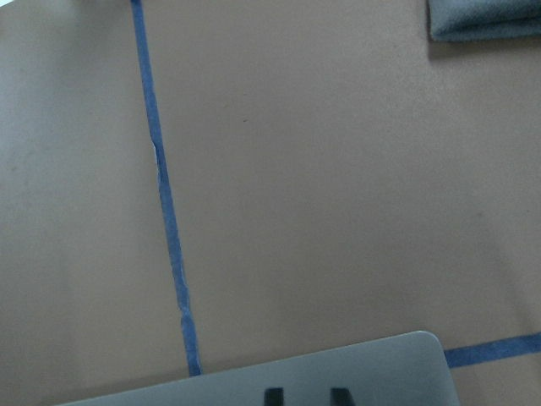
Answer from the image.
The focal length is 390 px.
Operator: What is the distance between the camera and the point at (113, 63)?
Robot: 0.348 meters
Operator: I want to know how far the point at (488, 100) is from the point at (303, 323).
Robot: 0.186 meters
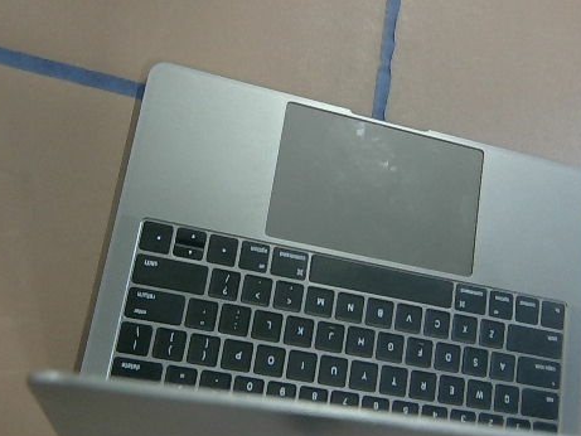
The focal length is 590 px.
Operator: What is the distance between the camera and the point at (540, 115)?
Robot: 0.418 meters
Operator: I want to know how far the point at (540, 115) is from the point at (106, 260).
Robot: 0.309 meters
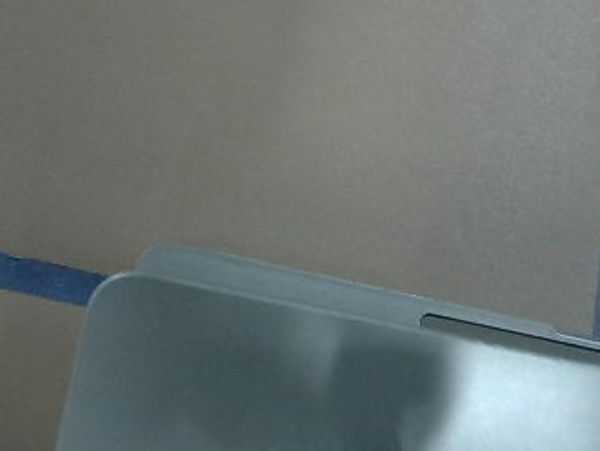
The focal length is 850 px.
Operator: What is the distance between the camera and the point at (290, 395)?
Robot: 0.244 meters
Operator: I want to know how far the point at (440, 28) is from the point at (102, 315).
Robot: 0.142 meters
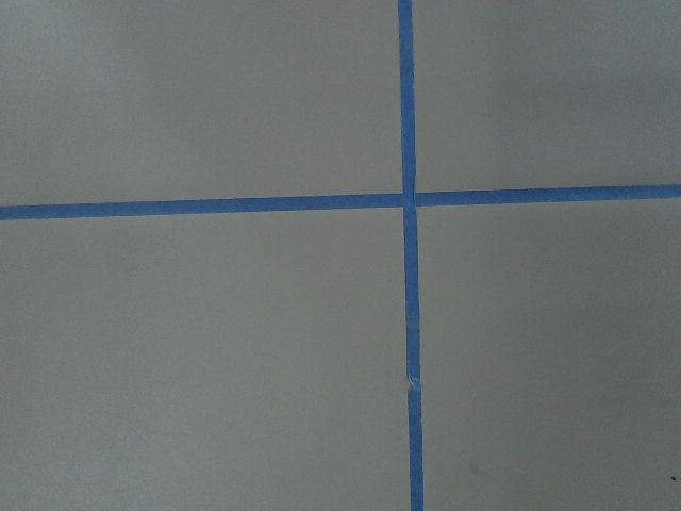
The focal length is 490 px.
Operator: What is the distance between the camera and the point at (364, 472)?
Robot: 0.371 meters
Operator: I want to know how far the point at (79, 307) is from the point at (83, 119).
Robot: 0.136 meters
